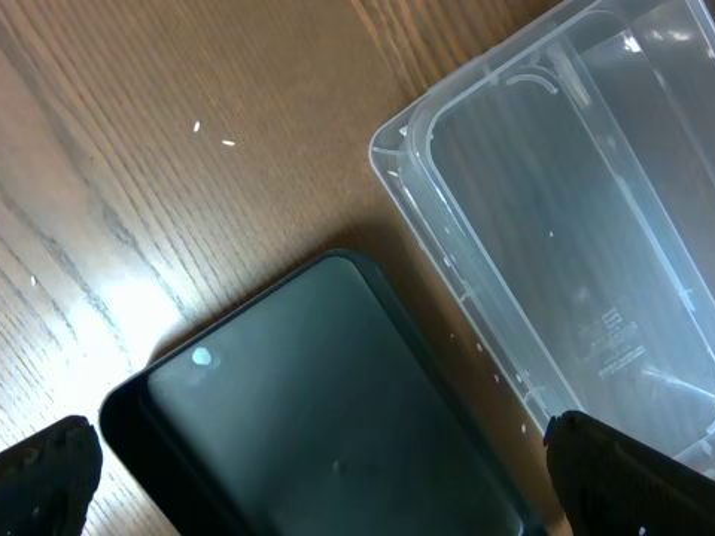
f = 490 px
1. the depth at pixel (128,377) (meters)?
0.31 meters
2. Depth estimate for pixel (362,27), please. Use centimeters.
29 centimeters
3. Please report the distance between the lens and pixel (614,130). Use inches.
13 inches
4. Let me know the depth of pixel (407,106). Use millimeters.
304 millimeters
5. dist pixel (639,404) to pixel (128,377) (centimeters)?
35 centimeters
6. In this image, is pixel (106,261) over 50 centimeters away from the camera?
no
